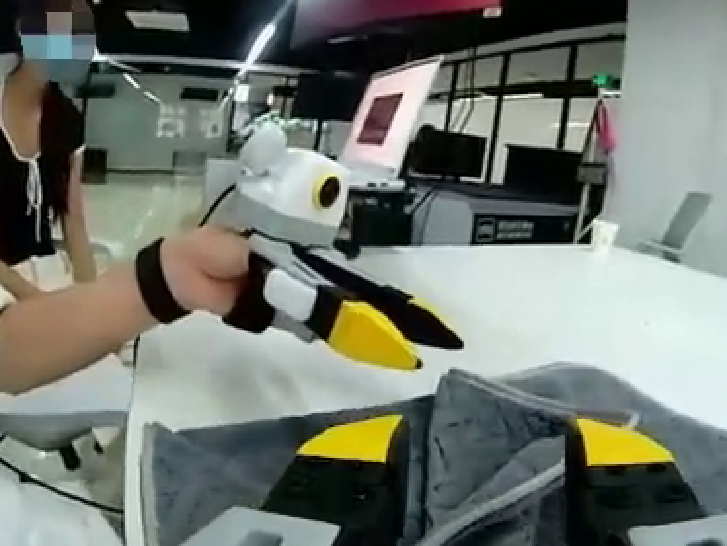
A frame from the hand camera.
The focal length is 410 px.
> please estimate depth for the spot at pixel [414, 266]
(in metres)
Approximately 0.693 m.
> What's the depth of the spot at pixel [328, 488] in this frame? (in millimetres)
Around 75 mm.
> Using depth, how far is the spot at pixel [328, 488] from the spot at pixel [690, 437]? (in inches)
~10.6 in
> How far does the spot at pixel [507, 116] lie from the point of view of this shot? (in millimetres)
I'd estimate 4206 mm.
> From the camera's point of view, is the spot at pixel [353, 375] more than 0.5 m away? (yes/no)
no
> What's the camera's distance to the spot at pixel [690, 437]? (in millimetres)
I'd say 202 mm.
